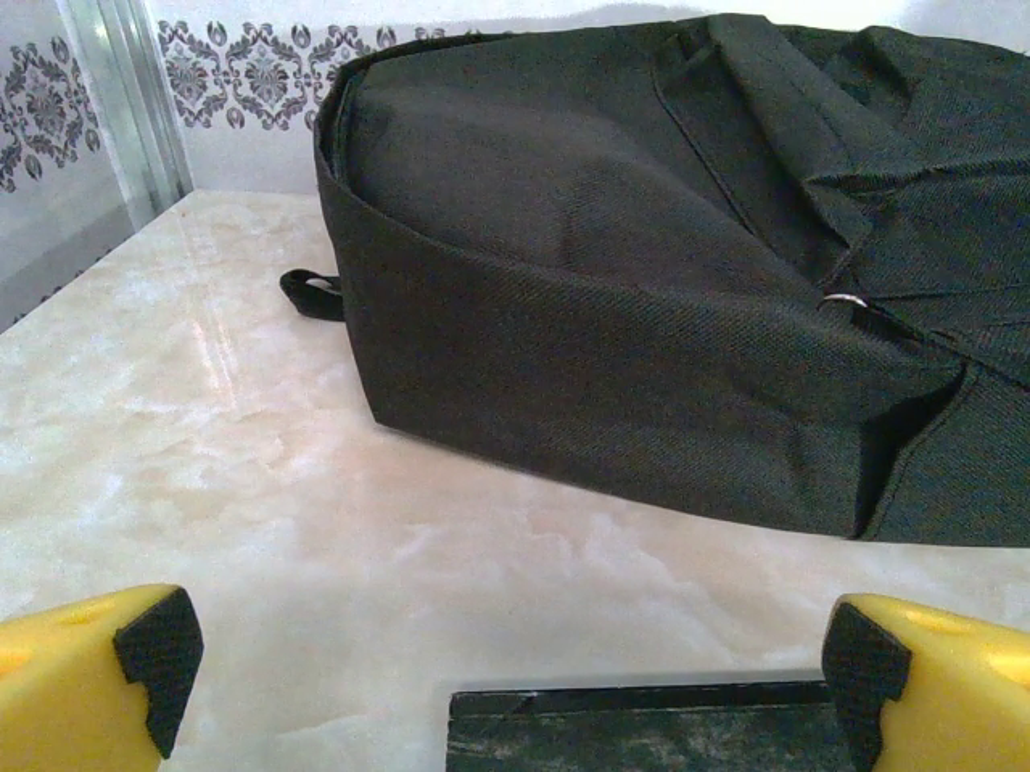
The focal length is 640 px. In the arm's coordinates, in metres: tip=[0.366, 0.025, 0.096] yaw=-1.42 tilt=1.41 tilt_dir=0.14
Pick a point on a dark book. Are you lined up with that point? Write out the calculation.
Dark book: pixel (644, 732)
Going straight down, the gripper lands: below the image
Gap right in the image: about 0.036 m
Gap up in the image: about 0.021 m
Image right, in the arm's axes = (cos(yaw), sin(yaw)) = (cos(-1.42), sin(-1.42)) = (0.150, -0.989)
Image up, in the arm's axes = (-sin(yaw), cos(yaw)) = (0.989, 0.150)
Move = gap right * image right + gap up * image up = 0.036 * (0.150, -0.989) + 0.021 * (0.989, 0.150) = (0.026, -0.032) m
New position = tip + move = (0.366, 0.025) + (0.026, -0.032) = (0.392, -0.007) m
Length of the move = sqrt(0.026^2 + (-0.032)^2) = 0.041 m
Lined up (within 0.02 m)? 0.041 >= 0.02, so no
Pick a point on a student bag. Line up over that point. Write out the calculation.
Student bag: pixel (644, 290)
Going straight down, the gripper lands: below the image
Gap right in the image: about 0.033 m
Gap up in the image: about 0.092 m
Image right, in the arm's axes = (cos(yaw), sin(yaw)) = (cos(-1.42), sin(-1.42)) = (0.150, -0.989)
Image up, in the arm's axes = (-sin(yaw), cos(yaw)) = (0.989, 0.150)
Move = gap right * image right + gap up * image up = 0.033 * (0.150, -0.989) + 0.092 * (0.989, 0.150) = (0.096, -0.019) m
New position = tip + move = (0.366, 0.025) + (0.096, -0.019) = (0.462, 0.006) m
Length of the move = sqrt(0.096^2 + (-0.019)^2) = 0.098 m
Lined up already (within 0.02 m)? 0.098 >= 0.02, so no
